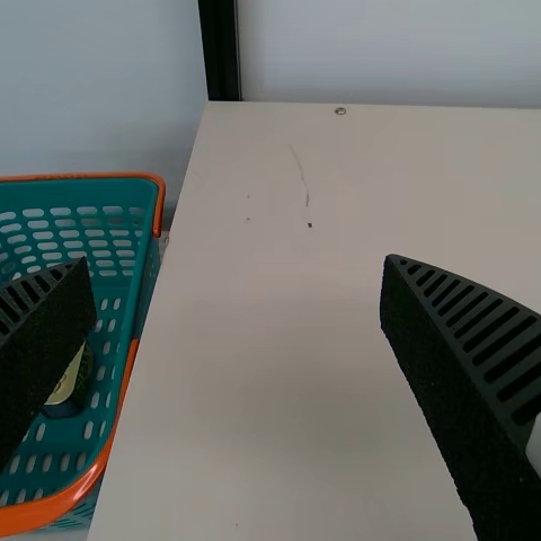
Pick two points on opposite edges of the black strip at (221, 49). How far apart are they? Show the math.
Real span: about 3.9 cm
Edges: (203, 51), (237, 49)
Span in pixels = sqrt((237 - 203)^2 + (51 - 49)^2) = 34 px
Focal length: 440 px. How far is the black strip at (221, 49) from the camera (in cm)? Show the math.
Distance = focal length * real span / span in pixels = 440 * 3.9 / 34 = 50.5 cm
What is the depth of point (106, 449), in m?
0.292
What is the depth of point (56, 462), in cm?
48.7
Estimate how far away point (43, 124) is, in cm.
63.7
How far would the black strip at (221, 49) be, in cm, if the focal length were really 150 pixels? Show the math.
Distance = focal length * real span / span in pixels = 150 * 3.9 / 34 = 17.2 cm
